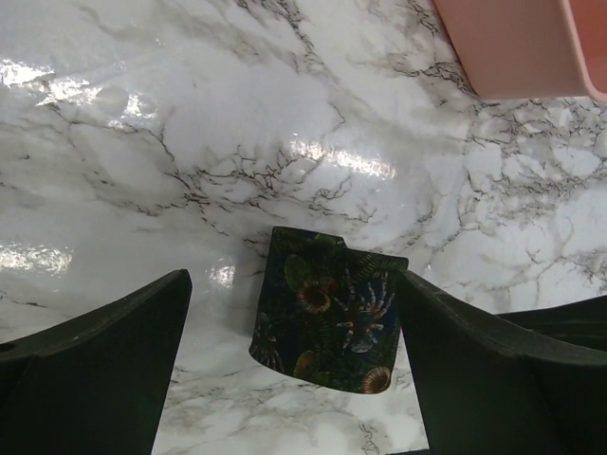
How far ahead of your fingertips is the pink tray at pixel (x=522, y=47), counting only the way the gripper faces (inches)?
5.5
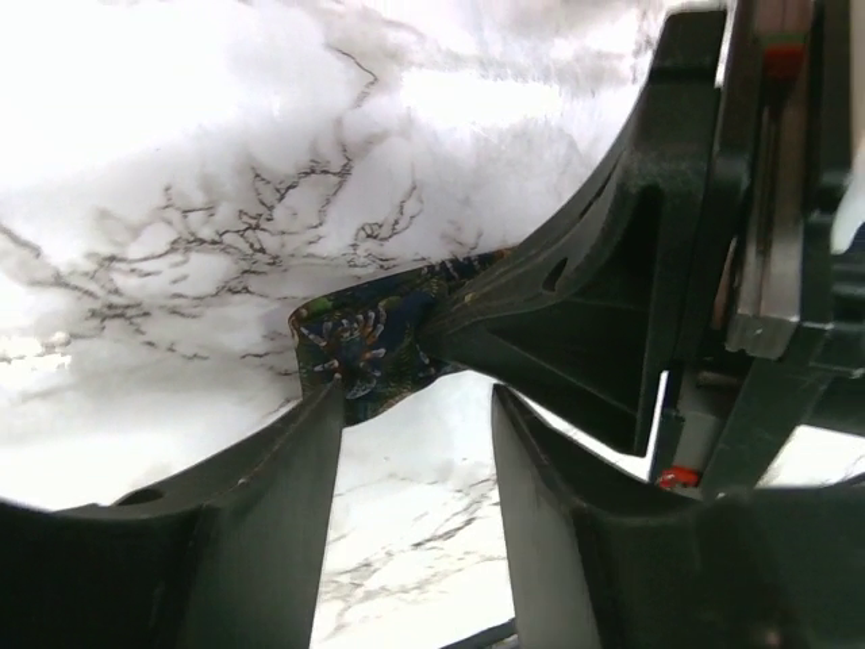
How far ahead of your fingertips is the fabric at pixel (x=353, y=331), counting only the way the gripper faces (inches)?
1.1
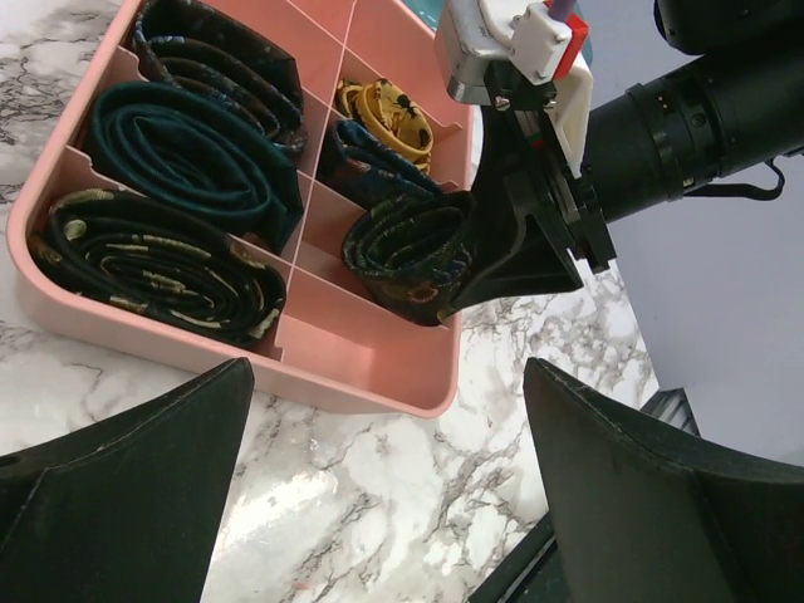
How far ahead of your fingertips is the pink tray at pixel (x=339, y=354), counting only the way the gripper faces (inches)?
4.8
